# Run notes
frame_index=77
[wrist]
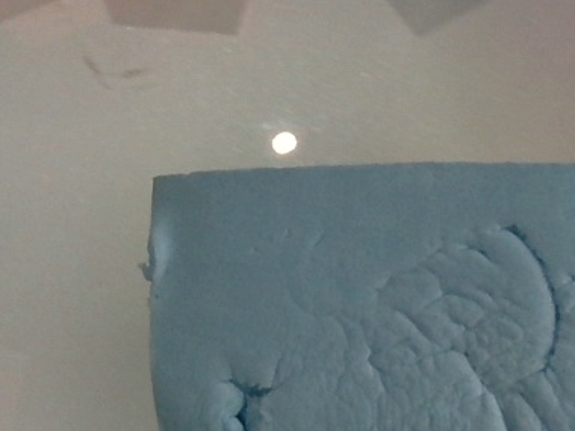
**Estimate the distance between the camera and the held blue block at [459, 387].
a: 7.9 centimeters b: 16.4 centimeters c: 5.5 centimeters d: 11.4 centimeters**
c

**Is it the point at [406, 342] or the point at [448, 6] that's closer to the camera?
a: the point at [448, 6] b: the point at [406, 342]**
b

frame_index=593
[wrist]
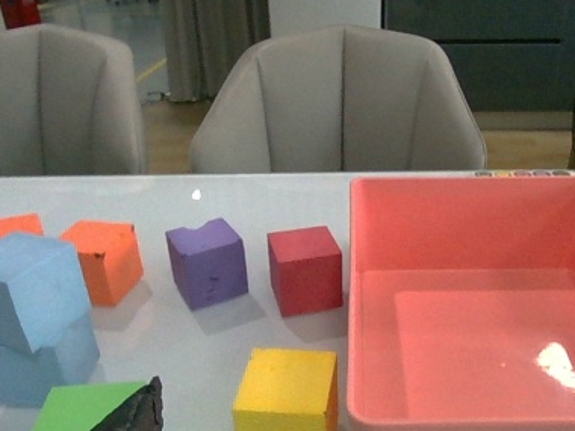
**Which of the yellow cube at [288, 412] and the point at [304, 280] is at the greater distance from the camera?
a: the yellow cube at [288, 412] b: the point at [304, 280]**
b

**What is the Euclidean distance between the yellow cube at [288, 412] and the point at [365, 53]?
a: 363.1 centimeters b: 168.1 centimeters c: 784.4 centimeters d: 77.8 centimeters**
d

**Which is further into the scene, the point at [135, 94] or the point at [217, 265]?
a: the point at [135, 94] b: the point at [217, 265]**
a

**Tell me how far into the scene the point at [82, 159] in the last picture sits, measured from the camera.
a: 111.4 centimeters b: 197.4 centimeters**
a

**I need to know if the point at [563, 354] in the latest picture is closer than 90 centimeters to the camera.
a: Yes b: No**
a

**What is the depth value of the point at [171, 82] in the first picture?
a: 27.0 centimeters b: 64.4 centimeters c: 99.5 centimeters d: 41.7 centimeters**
a

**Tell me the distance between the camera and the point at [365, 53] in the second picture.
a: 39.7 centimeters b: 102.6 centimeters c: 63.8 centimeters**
b

